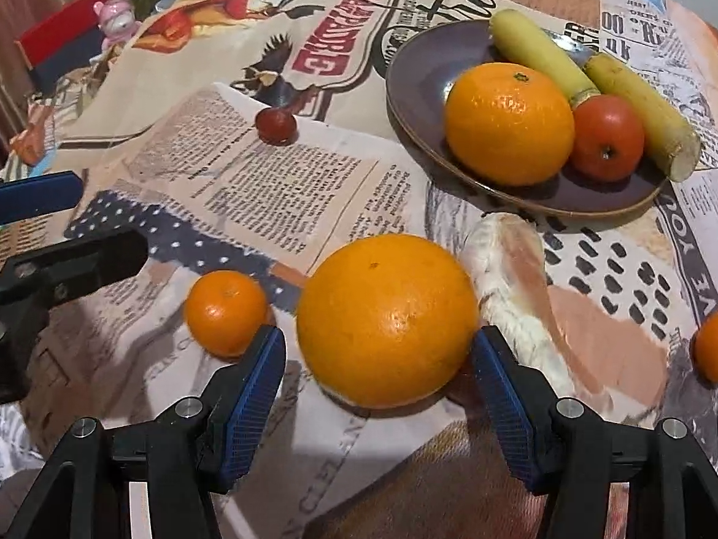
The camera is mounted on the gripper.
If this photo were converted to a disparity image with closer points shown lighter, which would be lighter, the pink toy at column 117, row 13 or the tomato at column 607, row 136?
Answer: the tomato
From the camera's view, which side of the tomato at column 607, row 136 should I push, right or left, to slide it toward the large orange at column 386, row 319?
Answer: right
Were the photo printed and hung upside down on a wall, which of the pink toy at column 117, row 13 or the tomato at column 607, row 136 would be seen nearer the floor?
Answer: the pink toy
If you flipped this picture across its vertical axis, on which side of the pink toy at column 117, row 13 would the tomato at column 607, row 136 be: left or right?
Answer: left
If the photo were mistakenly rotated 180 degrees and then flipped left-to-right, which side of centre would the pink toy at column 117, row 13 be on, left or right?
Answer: left
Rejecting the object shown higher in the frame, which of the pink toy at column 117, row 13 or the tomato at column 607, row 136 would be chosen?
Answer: the tomato
